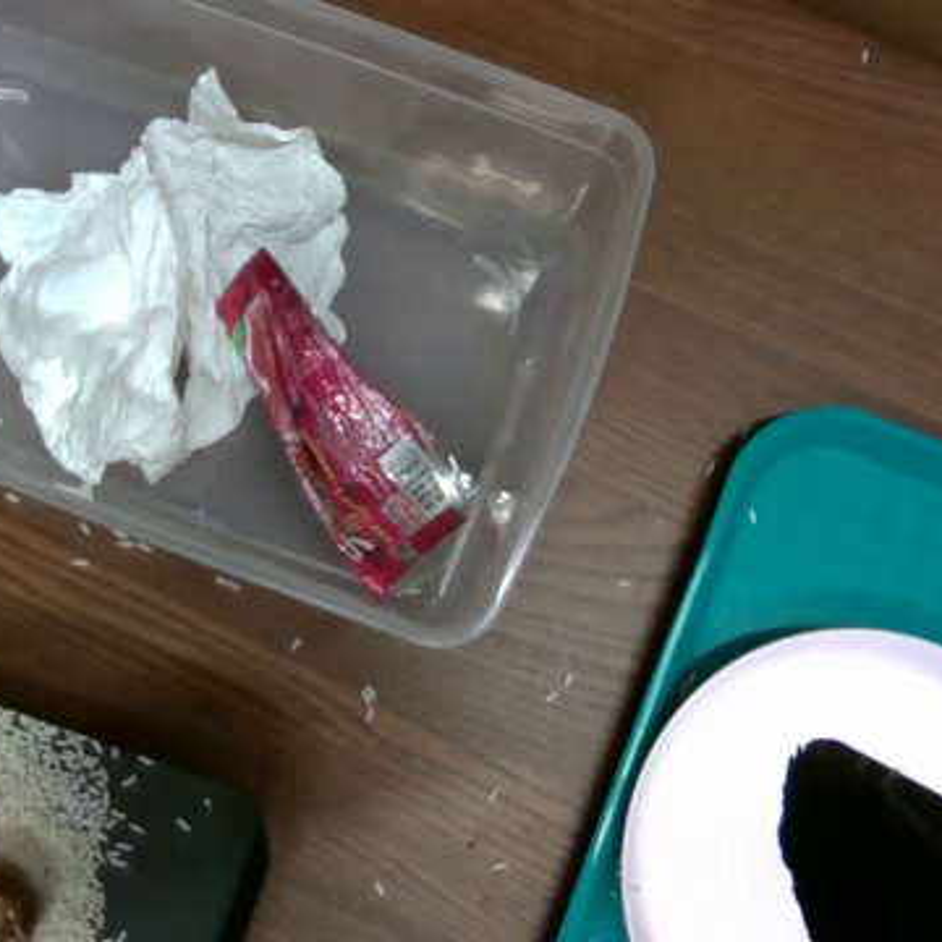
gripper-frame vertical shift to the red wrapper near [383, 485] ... 83mm down
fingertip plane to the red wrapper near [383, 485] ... 236mm
